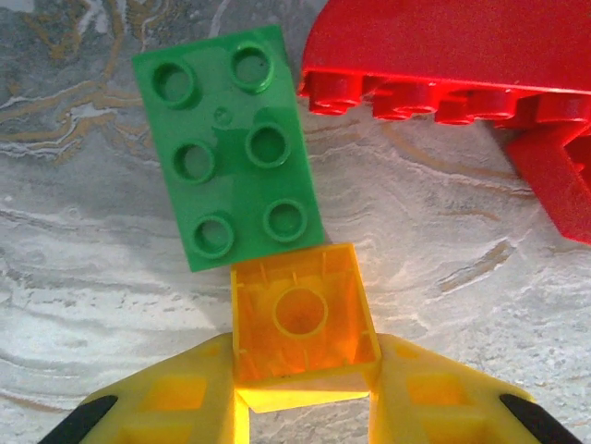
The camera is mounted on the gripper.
### Depth order question: does the surface at (436, 336) come after the surface at (217, 42) going away from the camera? Return a boolean.
True

### Determine the distance from the surface at (199, 77) to the green brick at (232, 149).
~1.6 cm.

### Tell me how far into the scene the orange brick at (300, 319) sits, measured from the camera.
~8.6 cm.

### How far would I have to move to get from the surface at (445, 70) to the orange brick at (300, 319) in a straight line?
~6.0 cm.

